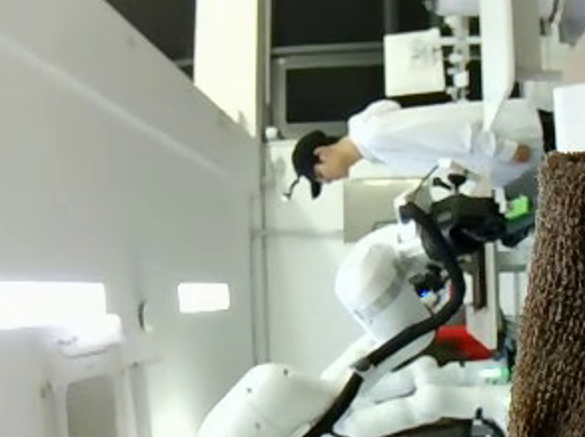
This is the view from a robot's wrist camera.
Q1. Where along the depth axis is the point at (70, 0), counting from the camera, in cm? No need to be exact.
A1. ~299 centimeters.

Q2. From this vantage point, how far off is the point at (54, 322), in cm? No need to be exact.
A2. ~278 centimeters.

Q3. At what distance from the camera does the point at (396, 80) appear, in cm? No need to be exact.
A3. ~499 centimeters.

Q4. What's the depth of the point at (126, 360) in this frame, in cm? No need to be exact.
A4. ~338 centimeters.

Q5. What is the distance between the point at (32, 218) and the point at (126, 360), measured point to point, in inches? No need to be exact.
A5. ~39 inches.

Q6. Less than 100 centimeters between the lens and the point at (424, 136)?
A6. No.

